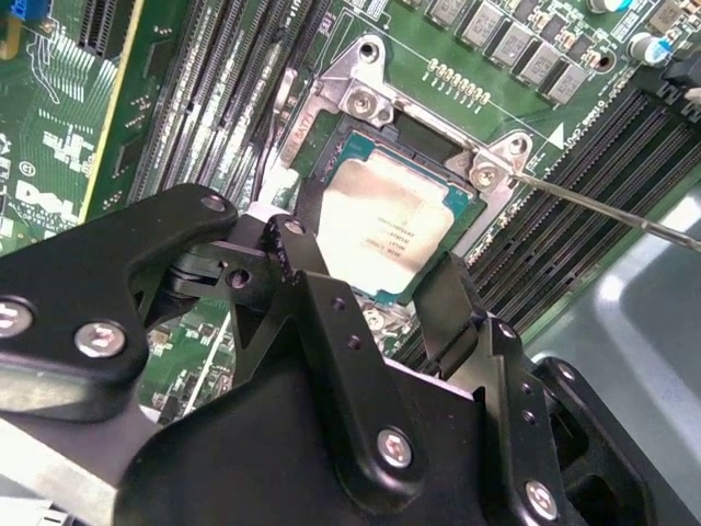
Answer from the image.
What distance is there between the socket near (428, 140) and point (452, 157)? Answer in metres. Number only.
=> 0.010
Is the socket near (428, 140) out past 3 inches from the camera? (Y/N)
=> Y
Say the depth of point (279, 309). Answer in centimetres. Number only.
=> 9.5
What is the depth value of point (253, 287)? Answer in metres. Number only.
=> 0.107
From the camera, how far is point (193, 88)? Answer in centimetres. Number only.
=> 13.0
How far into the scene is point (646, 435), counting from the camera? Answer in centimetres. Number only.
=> 13.1
